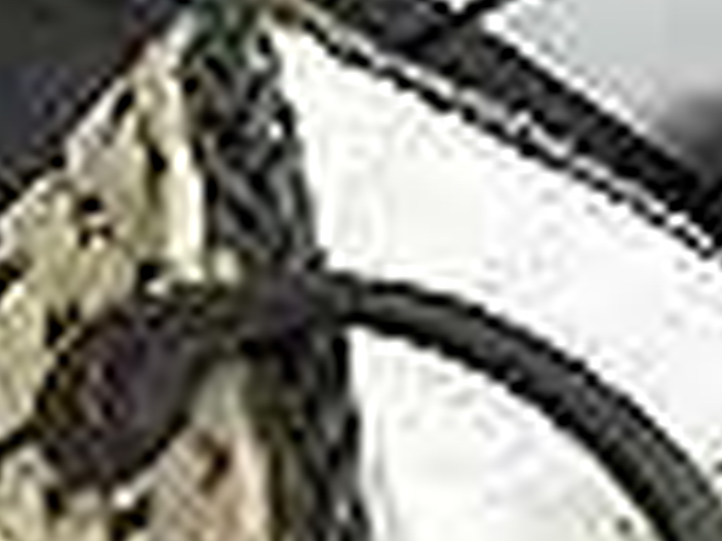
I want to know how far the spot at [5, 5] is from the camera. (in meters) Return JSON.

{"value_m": 1.24}

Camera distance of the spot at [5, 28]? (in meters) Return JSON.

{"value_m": 1.23}

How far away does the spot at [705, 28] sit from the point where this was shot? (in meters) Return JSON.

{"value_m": 1.77}

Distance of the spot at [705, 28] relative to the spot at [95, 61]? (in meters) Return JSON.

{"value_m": 1.07}

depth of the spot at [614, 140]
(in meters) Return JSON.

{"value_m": 2.05}

